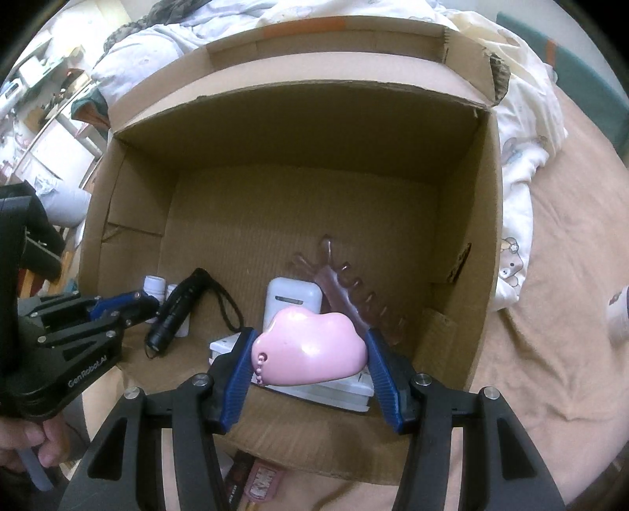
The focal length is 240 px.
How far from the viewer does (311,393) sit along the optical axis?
0.145 metres

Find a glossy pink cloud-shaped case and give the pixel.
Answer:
(310, 349)

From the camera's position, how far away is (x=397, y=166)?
6.13 inches

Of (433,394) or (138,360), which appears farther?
(138,360)

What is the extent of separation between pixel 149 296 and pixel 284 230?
0.415 feet

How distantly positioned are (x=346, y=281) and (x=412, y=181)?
0.096 metres

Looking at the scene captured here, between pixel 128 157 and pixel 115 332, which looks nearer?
pixel 115 332

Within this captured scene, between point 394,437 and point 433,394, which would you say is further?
point 394,437

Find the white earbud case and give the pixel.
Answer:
(291, 300)

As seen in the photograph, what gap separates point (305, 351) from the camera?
0.324ft

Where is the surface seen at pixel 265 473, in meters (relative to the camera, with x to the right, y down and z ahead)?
(-0.040, 0.173, 0.151)

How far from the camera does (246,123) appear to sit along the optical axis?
13.1cm

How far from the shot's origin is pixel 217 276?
0.211m

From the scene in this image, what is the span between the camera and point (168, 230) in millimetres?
233

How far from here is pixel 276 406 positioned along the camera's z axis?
0.137 meters

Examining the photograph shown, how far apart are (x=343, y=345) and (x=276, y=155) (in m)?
0.153

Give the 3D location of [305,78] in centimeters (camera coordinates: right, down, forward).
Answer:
(-0.3, -9.5, 9.1)

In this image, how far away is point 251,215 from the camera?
20.6 cm

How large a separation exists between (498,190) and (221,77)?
0.217 metres
